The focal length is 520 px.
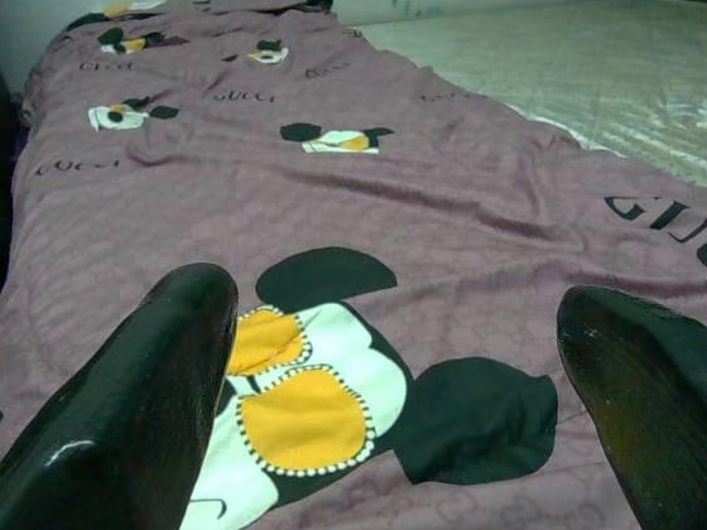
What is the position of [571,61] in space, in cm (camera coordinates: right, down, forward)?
(43.6, -40.8, 101.5)

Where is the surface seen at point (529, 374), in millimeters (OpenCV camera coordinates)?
(107, 66, 310)

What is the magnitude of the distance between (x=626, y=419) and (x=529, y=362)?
250 mm

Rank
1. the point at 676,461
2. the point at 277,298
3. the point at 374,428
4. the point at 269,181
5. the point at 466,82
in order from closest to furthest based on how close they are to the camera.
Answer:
the point at 676,461, the point at 374,428, the point at 277,298, the point at 269,181, the point at 466,82

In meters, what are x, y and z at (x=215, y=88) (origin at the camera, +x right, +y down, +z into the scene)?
(-0.226, -0.288, 0.845)

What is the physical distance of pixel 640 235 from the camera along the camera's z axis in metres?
0.432

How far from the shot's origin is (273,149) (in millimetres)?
626

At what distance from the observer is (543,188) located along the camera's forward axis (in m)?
0.511

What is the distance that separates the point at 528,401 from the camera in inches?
11.36

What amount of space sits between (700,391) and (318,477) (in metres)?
0.230

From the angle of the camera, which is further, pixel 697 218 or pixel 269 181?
pixel 269 181

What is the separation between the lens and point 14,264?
0.482 metres

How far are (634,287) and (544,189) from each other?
0.538 feet

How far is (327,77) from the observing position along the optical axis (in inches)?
34.70

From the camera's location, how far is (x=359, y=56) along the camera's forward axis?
973 millimetres

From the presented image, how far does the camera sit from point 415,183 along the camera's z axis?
0.523m

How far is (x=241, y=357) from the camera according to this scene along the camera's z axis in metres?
0.340

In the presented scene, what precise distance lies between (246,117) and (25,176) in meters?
0.285

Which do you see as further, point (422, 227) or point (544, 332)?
point (422, 227)

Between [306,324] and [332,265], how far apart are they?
8.3 cm

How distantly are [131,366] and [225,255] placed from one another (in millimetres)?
395

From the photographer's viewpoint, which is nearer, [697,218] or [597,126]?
[697,218]

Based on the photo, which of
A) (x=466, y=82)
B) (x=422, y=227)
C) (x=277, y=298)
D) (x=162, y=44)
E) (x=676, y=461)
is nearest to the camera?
(x=676, y=461)
